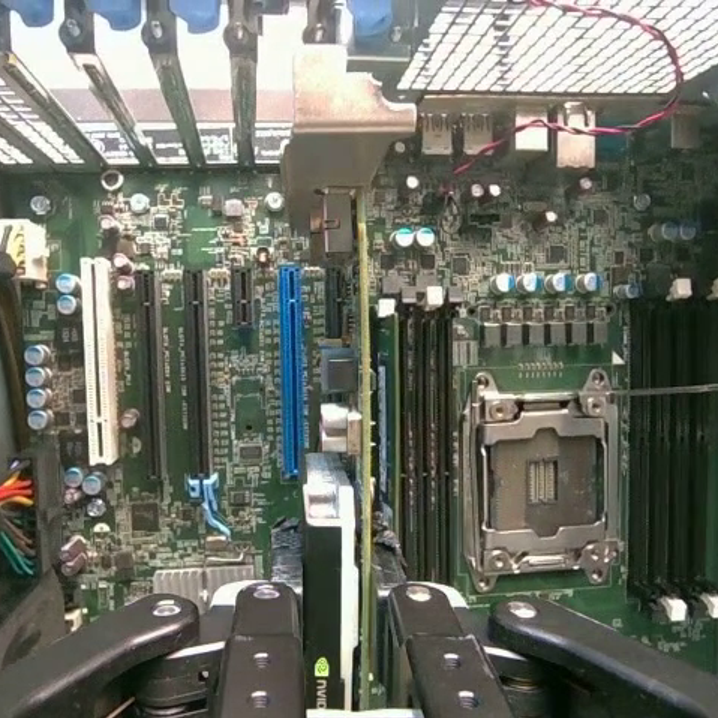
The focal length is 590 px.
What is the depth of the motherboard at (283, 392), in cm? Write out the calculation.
Actual size ≈ 30.9 cm
Edge pixels: (30, 388), (711, 401)
Size in pixels = √((711 - 30)² + (401 - 388)²) = 681 px
Distance from the camera = focal length × actual size / size in pixels = 590 × 30.9 / 681 = 26.8 cm
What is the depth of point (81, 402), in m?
0.257
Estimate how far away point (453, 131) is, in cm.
25.4
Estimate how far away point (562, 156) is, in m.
0.239
